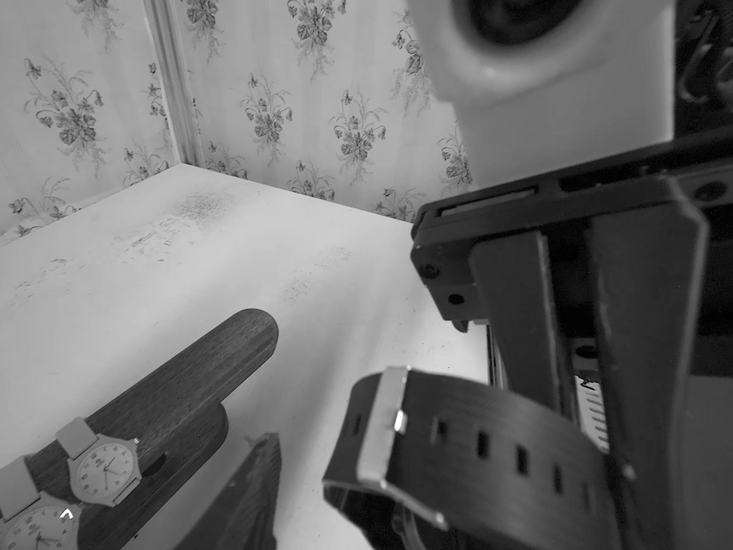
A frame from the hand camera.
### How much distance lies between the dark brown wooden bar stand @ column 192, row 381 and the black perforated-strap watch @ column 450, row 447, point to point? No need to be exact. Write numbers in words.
Twenty-four centimetres

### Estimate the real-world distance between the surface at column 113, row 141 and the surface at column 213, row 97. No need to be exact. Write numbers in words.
Twenty-two centimetres

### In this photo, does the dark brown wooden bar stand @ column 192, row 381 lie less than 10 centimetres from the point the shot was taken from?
No

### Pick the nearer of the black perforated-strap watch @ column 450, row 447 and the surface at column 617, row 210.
The black perforated-strap watch @ column 450, row 447

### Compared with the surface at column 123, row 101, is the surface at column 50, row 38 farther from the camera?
No

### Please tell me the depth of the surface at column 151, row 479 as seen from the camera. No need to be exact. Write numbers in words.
Twenty-five centimetres

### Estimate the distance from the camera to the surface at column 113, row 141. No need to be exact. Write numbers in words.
Sixty centimetres

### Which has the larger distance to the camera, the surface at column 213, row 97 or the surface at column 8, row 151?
The surface at column 213, row 97

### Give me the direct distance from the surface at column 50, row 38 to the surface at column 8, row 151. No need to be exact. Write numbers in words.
Eighteen centimetres

